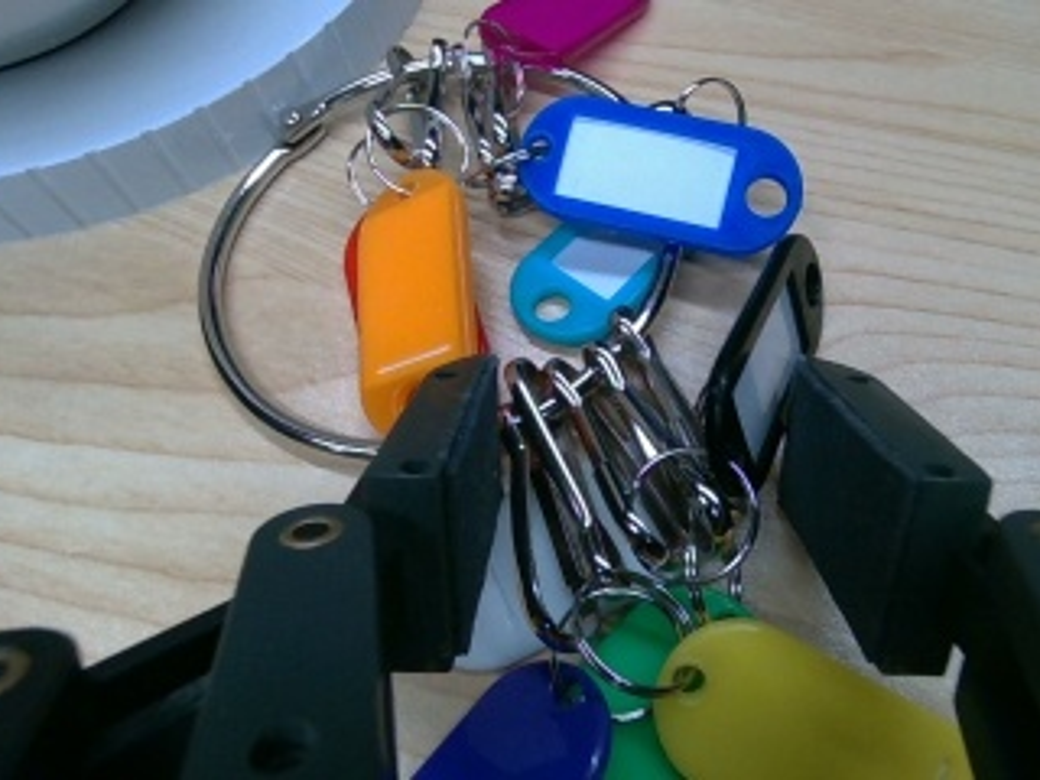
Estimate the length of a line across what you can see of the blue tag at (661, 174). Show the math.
Real size ~ 2.1 cm
Endpoints: (649, 235), (674, 114)
Size in the image = sqrt((674 - 649)**2 + (235 - 114)**2) = 124 px
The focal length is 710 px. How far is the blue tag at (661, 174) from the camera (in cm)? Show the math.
Depth = focal length * real size / size in the image = 710 * 2.1 / 124 = 12.0 cm
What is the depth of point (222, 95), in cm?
12.9
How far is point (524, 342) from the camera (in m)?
0.12
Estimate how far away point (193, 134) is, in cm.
13.0
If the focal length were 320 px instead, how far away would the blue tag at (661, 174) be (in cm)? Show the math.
Depth = focal length * real size / size in the image = 320 * 2.1 / 124 = 5.4 cm
